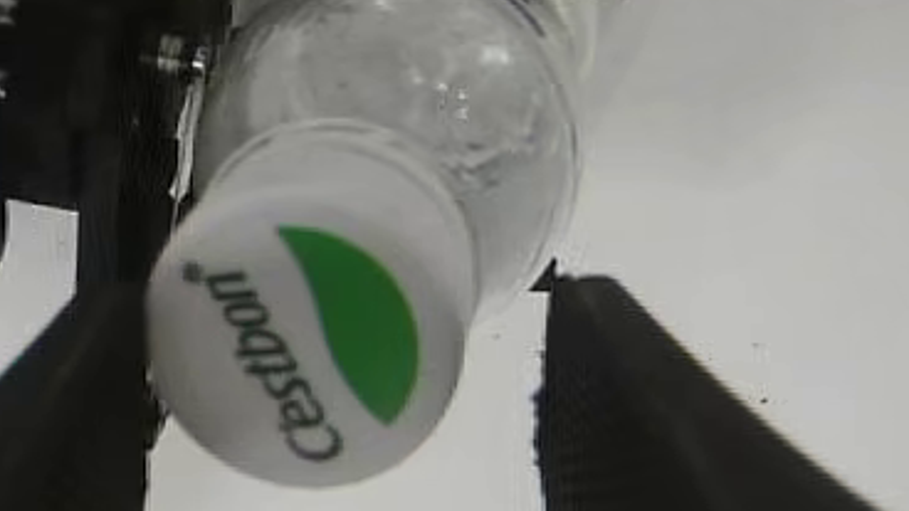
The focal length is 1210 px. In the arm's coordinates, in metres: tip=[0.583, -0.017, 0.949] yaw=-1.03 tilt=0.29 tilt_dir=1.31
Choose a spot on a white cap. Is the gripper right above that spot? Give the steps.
White cap: pixel (309, 339)
Where the gripper would land: (347, 371)
Offset right in the picture: about -0.002 m
Offset up in the picture: about 0.006 m
Picture right, in the arm's axes = (cos(yaw), sin(yaw)) = (cos(-1.03), sin(-1.03)) = (0.515, -0.857)
Picture up, in the arm's axes = (-sin(yaw), cos(yaw)) = (0.857, 0.515)
Move = offset right * picture right + offset up * picture up = -0.002 * (0.515, -0.857) + 0.006 * (0.857, 0.515) = (0.004, 0.005) m
Goal = tip + move = (0.583, -0.017) + (0.004, 0.005) = (0.587, -0.012) m
Length of the move = sqrt(0.004^2 + 0.005^2) = 0.006 m
Lined up (within 0.02 m)? 0.006 < 0.02, so yes
